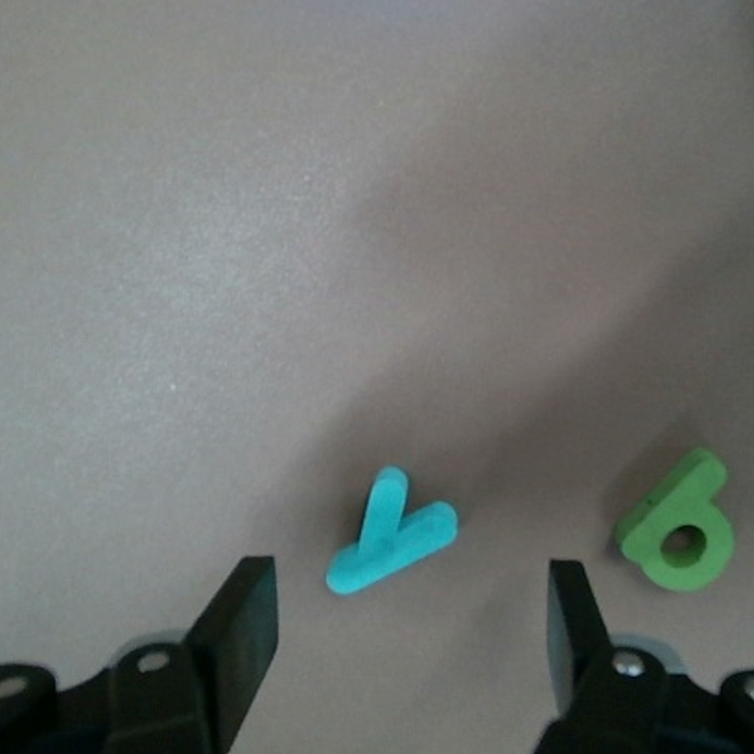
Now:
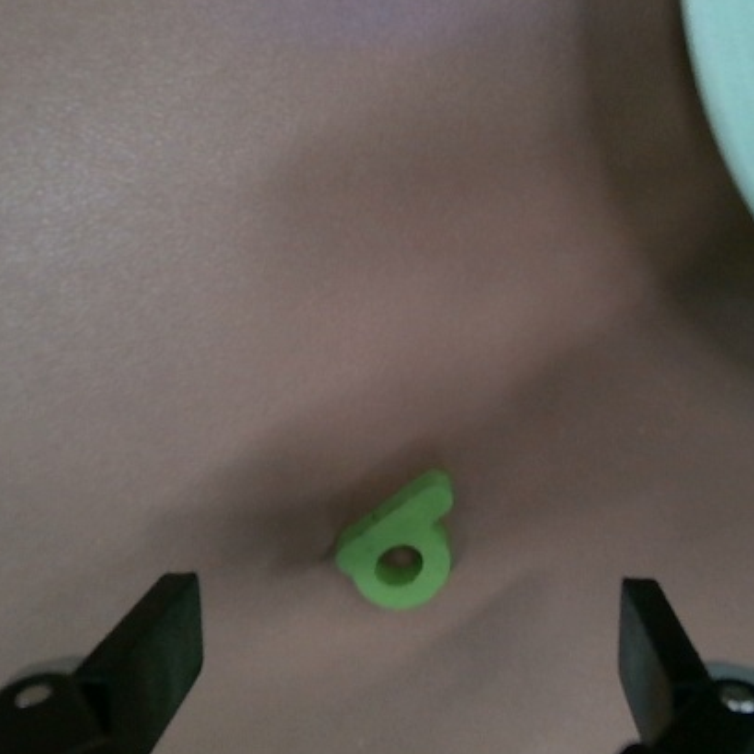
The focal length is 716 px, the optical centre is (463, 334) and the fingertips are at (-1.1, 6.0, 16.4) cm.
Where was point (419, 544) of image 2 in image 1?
[700, 522]
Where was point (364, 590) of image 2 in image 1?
[651, 575]
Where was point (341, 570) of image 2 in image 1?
[627, 557]
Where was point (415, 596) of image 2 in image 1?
[702, 576]
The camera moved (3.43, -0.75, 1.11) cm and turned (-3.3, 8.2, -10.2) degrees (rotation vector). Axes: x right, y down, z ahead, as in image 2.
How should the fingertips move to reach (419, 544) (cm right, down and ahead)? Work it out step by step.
Match in image 1: (700, 522)
Lens distortion: small
With the camera's turn undone = (700, 522) rotated by (3.3, -8.2, 10.2) degrees = (557, 502)
Parallax in x = 557 - 419 = 138 px
Pixels from centre = 557 - 463 = 94 px
Depth = (focal length * move right - pixels from centre * move ahead) / parallax = (716 * 3.43 - 94 * 1.11) / 138 = (2455.88 - 104.34) / 138 = 2351.54 / 138 = 17.0 cm
Right of the camera = (x - centre x) * depth / focal length = (419 - 463) * 17.0 / 716 = -1.0 cm
Down from the camera = (y - centre y) * depth / focal length = (544 - 334) * 17.0 / 716 = 5.0 cm
From the fingertips = (right, down, depth) - fingertips = (-1.0, 5.0, 17.0) - (-1.1, 6.0, 16.4) = (0.1, -1.0, 0.6) cm
Is that point where the fingertips would close? maybe
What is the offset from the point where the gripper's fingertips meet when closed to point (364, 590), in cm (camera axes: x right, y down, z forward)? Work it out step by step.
Match in image 1: (651, 575)
Lens distortion: small
With the camera's turn undone = (651, 575) rotated by (3.3, -8.2, 10.2) degrees = (503, 544)
Parallax in x = 503 - 364 = 139 px
Pixels from centre = 503 - 463 = 40 px
Depth = (focal length * move right - pixels from centre * move ahead) / parallax = (716 * 3.43 - 40 * 1.11) / 139 = (2455.88 - 44.4) / 139 = 2411.48 / 139 = 17.3 cm
Right of the camera = (x - centre x) * depth / focal length = (364 - 463) * 17.3 / 716 = -2.4 cm
Down from the camera = (y - centre y) * depth / focal length = (590 - 334) * 17.3 / 716 = 6.2 cm
From the fingertips = (right, down, depth) - fingertips = (-2.4, 6.2, 17.3) - (-1.1, 6.0, 16.4) = (-1.3, 0.2, 0.9) cm
Is that point where the fingertips would close? maybe
